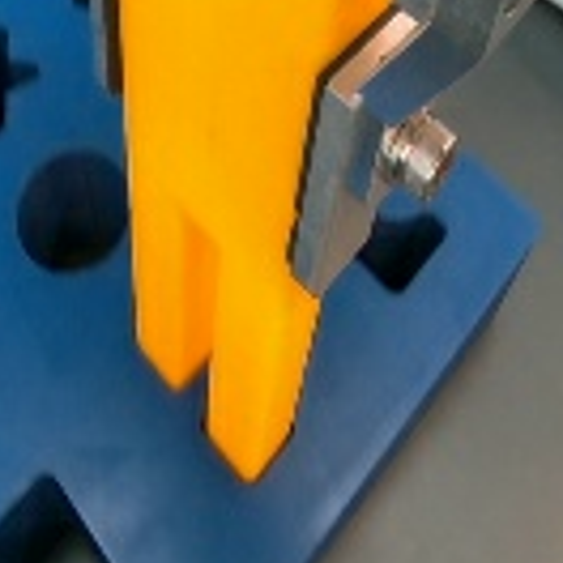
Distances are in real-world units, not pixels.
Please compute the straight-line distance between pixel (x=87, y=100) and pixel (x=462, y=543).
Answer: 7.5 in
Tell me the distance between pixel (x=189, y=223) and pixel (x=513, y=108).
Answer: 9.0 in
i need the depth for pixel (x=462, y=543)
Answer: 10.0 in
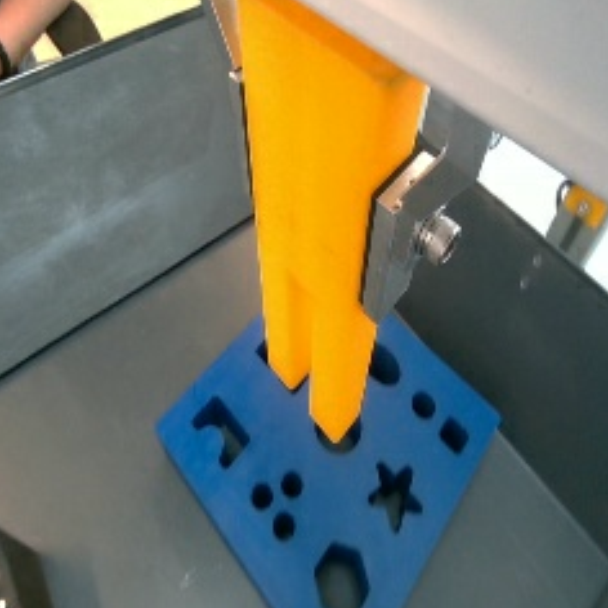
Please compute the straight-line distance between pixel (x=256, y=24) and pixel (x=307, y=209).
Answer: 1.8 in
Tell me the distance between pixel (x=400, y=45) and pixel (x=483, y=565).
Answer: 15.1 in
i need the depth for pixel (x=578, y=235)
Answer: 14.7 in
